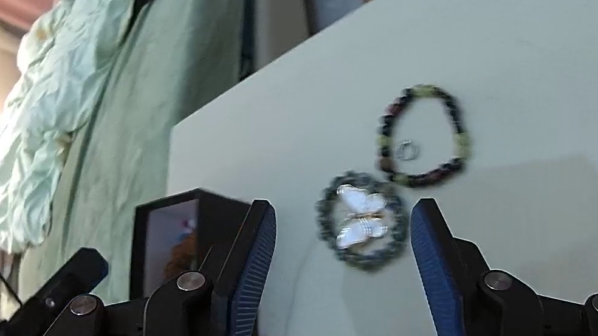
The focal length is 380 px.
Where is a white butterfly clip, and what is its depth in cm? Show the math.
Position in the image: (363, 227)
Opposite edges: (362, 190), (362, 244)
Size in pixels = 244 - 190 = 54 px
Real size ≈ 3.4 cm
Depth = focal length · real size / size in pixels = 380 · 3.4 / 54 = 23.9 cm
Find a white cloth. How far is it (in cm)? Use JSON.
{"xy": [66, 54], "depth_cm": 85.1}
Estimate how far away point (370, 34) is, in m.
0.281
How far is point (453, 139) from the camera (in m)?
0.211
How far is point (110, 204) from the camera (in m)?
0.459
